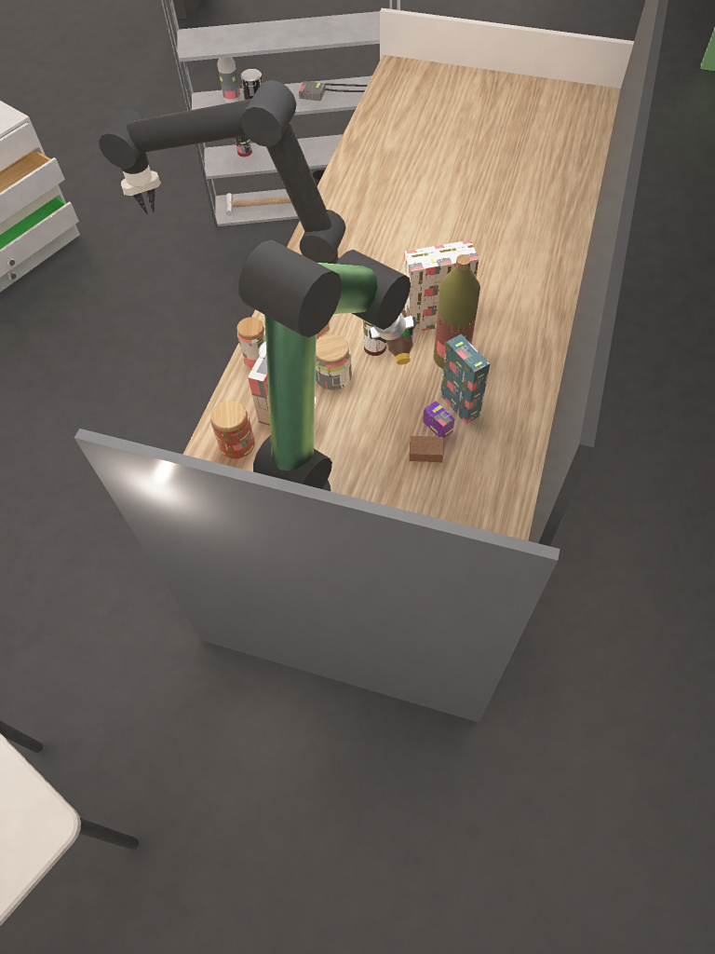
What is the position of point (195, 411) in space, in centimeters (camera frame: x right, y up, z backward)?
(-56.4, 22.9, -258.7)

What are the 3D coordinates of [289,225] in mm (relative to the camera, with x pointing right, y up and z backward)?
(-283, 1039, -3069)

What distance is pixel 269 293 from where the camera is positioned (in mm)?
1112

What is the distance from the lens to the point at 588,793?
1918 millimetres

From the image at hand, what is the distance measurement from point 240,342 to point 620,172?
0.894 metres

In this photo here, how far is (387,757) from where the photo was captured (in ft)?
6.483

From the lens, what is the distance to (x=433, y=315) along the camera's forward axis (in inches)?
71.76

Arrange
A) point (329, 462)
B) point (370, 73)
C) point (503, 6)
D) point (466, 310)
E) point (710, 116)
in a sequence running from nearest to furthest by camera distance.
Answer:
1. point (329, 462)
2. point (466, 310)
3. point (710, 116)
4. point (370, 73)
5. point (503, 6)

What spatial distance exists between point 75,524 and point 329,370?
1.137m

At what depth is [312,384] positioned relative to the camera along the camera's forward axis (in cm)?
129.3

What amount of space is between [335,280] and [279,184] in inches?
90.63

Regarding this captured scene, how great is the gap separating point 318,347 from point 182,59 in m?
1.442

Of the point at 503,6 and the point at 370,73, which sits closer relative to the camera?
the point at 370,73

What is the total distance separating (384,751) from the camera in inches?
78.14

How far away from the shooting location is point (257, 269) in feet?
3.660

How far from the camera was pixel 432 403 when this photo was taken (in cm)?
167.9

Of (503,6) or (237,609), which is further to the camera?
(503,6)
